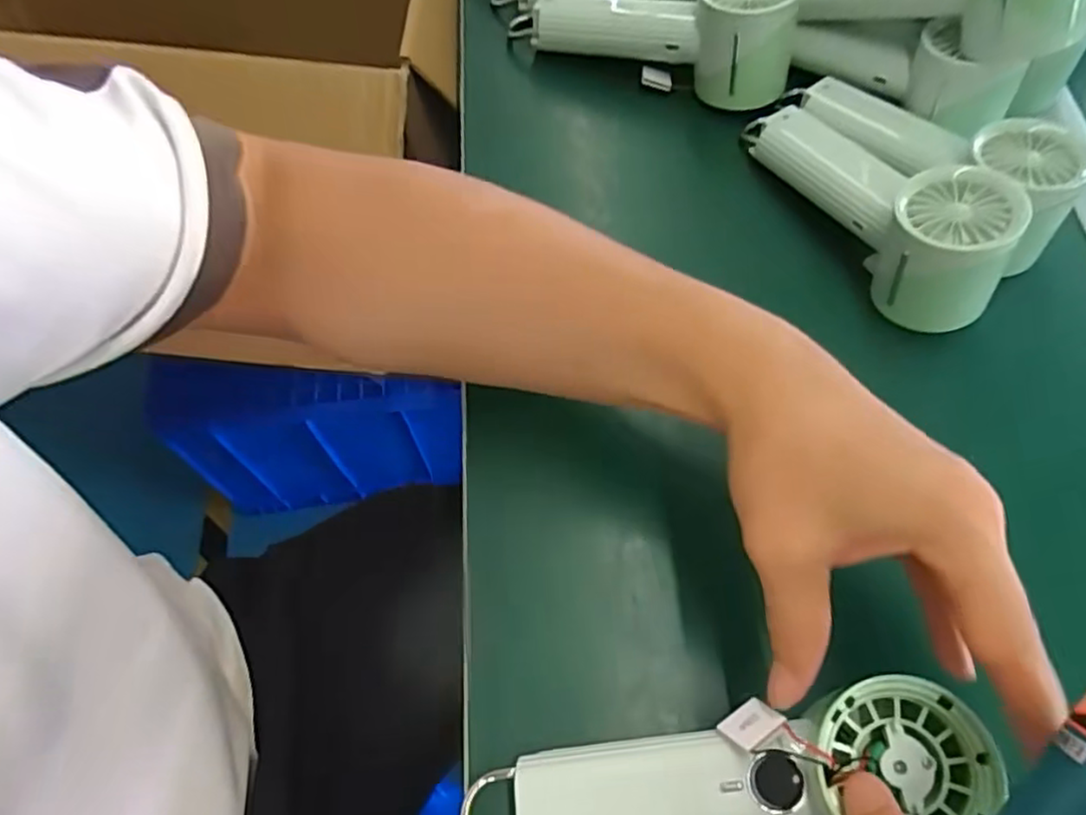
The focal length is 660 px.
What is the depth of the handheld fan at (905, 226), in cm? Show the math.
Edges: (746, 139), (1024, 232)
Real size ≈ 17.2 cm
Size in the image = sqrt((1024 - 746)^2 + (232 - 139)^2) = 293 px
Distance = focal length * real size / size in the image = 660 * 17.2 / 293 = 38.7 cm
